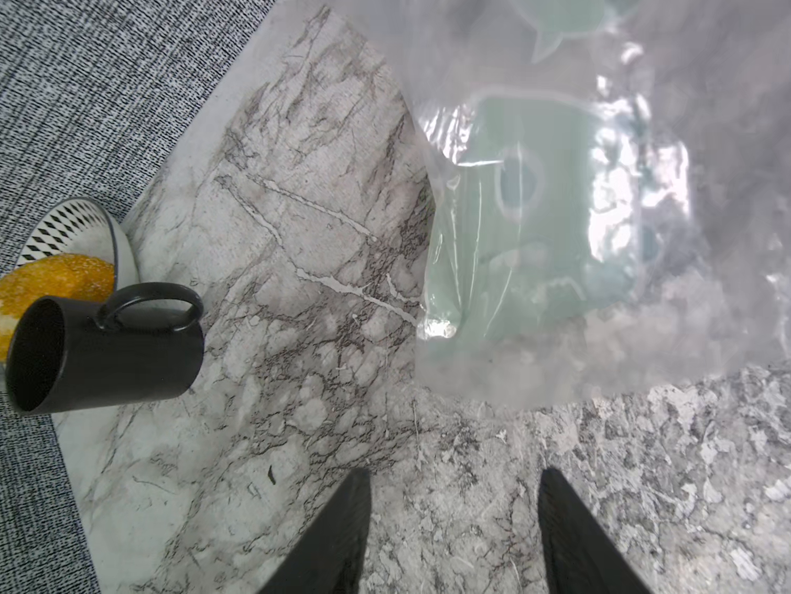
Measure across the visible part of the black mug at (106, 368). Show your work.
True span ≈ 7.8 cm
Edges: (99, 303), (111, 405)
Apparent span = √((111 - 99)² + (405 - 303)²) = 103 px
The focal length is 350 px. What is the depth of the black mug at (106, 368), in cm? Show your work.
Distance from the camera = focal length · true span / apparent span = 350 · 7.8 / 103 = 26.5 cm
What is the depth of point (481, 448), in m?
0.227
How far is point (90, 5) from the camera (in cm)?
33.3
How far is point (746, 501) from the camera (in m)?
0.178
